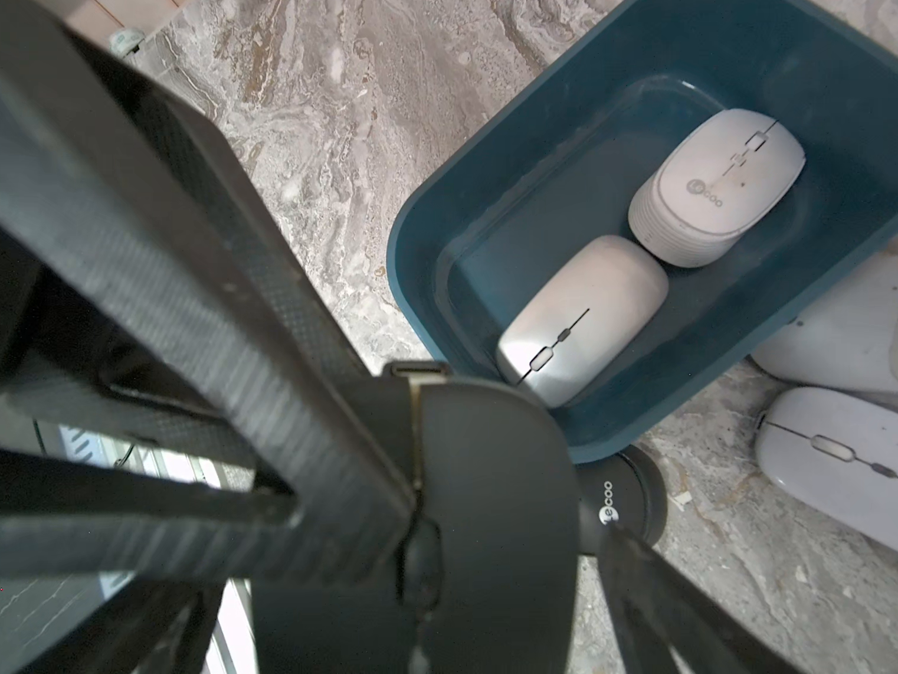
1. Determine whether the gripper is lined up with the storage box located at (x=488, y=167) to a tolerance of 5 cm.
No
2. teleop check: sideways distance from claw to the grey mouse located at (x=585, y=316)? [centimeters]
Right: 10.0 cm
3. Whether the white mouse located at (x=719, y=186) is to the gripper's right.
Yes
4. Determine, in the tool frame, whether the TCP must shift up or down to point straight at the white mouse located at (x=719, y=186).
Up
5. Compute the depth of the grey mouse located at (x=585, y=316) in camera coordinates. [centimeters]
23.4 cm
